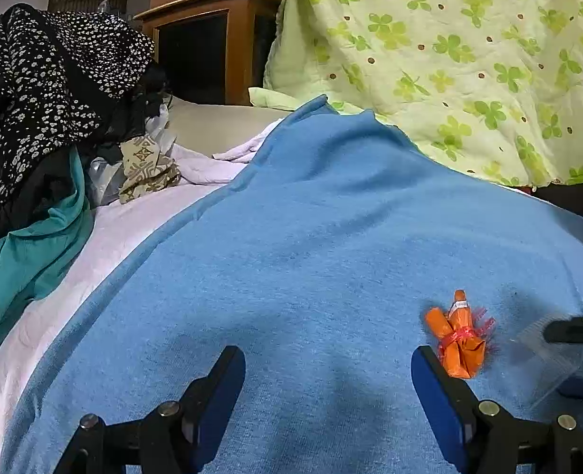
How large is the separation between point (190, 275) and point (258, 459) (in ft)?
0.598

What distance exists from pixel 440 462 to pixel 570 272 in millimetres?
342

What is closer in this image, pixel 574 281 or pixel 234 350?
pixel 234 350

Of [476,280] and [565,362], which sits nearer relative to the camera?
[565,362]

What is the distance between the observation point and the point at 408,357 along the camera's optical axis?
193mm

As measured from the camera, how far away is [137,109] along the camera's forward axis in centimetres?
54.5

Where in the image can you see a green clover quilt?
[469,43]

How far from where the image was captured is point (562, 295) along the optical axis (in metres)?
0.229

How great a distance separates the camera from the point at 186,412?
6.8 centimetres

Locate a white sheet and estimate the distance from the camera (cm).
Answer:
[103,243], 33.3 cm

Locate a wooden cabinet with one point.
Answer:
(213, 38)

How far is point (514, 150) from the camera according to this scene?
0.620m

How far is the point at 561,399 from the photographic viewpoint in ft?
0.433

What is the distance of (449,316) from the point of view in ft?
0.686

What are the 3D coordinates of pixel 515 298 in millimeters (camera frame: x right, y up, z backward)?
(234, -58, -235)

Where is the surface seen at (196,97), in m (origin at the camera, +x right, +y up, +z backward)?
(-0.313, 0.454, -0.830)

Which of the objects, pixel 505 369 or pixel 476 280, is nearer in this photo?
pixel 505 369

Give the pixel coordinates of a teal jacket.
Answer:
(17, 272)

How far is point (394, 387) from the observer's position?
172 mm

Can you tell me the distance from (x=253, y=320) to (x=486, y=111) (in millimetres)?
841

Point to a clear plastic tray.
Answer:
(546, 355)

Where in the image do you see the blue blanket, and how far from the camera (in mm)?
(317, 243), 310 mm

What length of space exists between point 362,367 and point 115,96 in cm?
65.5
